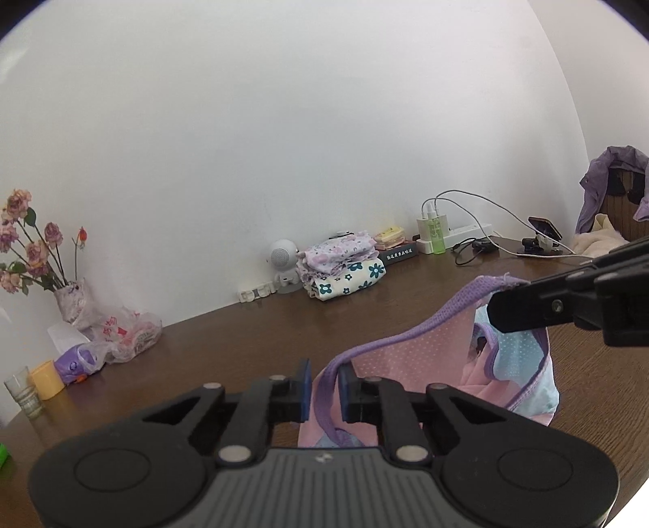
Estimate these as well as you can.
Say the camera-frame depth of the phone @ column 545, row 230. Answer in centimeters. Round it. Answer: 51 centimetres.
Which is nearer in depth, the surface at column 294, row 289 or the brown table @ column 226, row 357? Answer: The brown table @ column 226, row 357.
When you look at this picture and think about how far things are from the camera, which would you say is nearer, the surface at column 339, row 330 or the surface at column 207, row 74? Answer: The surface at column 339, row 330.
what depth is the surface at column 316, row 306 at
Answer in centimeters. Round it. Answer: 60 centimetres.
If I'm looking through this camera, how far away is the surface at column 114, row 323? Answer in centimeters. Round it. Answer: 72 centimetres.
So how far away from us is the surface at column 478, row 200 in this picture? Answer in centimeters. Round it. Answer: 82 centimetres.
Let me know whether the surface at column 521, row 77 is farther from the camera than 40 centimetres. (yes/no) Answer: Yes.
